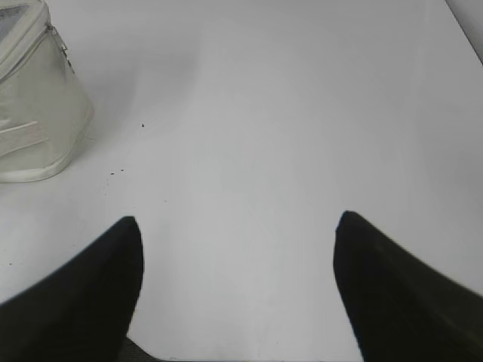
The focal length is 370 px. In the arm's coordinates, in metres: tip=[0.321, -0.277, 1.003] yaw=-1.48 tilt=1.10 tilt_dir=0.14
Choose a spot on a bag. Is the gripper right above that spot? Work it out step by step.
Bag: pixel (46, 107)
Spot straight below the gripper: below the picture
Error right in the picture: about -0.212 m
Error up in the picture: about 0.242 m
Picture right, in the arm's axes = (cos(yaw), sin(yaw)) = (cos(-1.48), sin(-1.48)) = (0.091, -0.996)
Picture up, in the arm's axes = (-sin(yaw), cos(yaw)) = (0.996, 0.091)
Move = error right * picture right + error up * picture up = -0.212 * (0.091, -0.996) + 0.242 * (0.996, 0.091) = (0.222, 0.233) m
New position = tip + move = (0.321, -0.277) + (0.222, 0.233) = (0.543, -0.044) m
Distance to move = sqrt(0.222^2 + 0.233^2) = 0.322 m
Lined up (within 0.02 m)? 0.322 >= 0.02, so no
